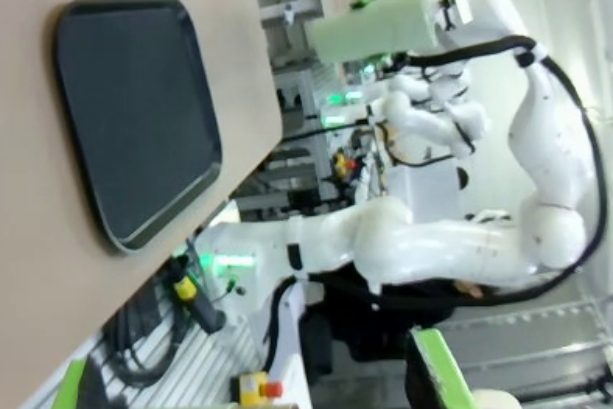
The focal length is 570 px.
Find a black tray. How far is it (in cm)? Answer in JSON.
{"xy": [128, 66], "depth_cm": 63.7}
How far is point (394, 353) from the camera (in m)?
2.964
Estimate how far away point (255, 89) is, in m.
1.091
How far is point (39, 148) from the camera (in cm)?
47.3
